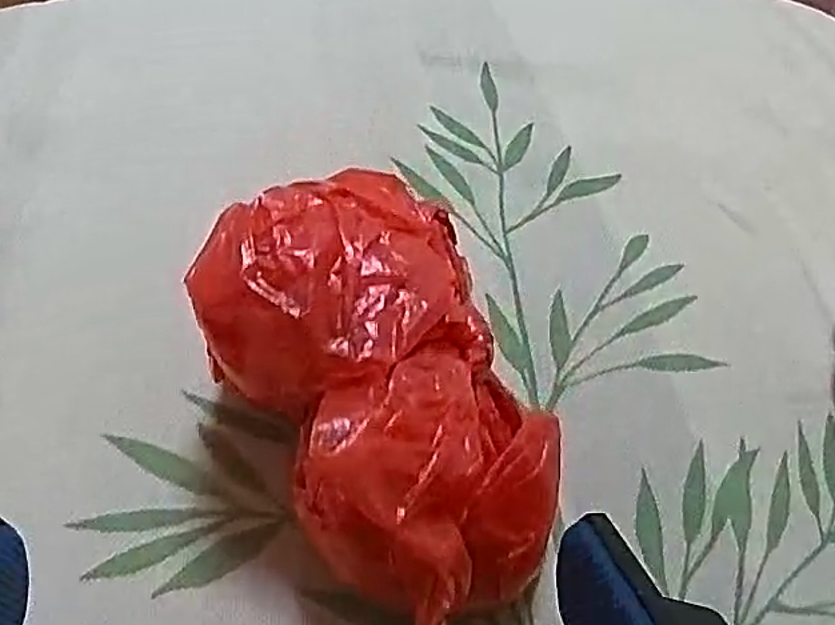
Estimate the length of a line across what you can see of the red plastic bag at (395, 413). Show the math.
Real size ≈ 7.1 cm
Edge pixels: (277, 190), (497, 604)
Size in the image = √((497 - 277)² + (604 - 190)²) = 469 px
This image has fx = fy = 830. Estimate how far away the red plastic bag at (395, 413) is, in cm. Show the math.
Depth = focal length × real size / size in the image = 830 × 7.1 / 469 = 12.6 cm
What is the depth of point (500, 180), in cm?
19.7
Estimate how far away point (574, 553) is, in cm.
11.0
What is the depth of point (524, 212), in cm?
18.9
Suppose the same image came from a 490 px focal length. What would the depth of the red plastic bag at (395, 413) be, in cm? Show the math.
Depth = focal length × real size / size in the image = 490 × 7.1 / 469 = 7.4 cm
